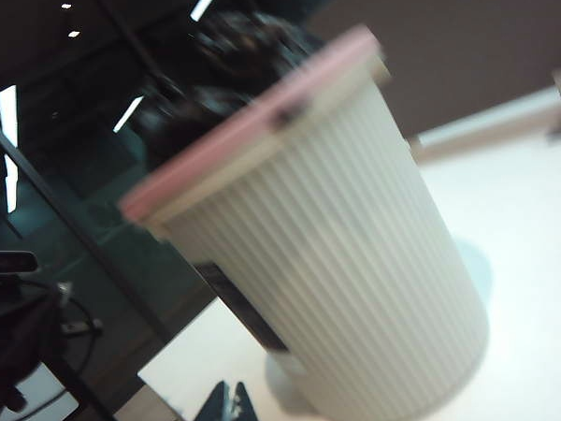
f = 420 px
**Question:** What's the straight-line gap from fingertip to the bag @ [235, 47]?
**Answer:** 296 mm.

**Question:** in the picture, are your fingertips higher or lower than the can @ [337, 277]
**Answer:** Lower.

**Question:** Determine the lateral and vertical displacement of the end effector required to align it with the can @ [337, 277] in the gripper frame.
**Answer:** 56 mm to the right, 114 mm down.

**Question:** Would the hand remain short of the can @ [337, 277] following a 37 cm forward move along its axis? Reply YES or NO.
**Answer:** NO.

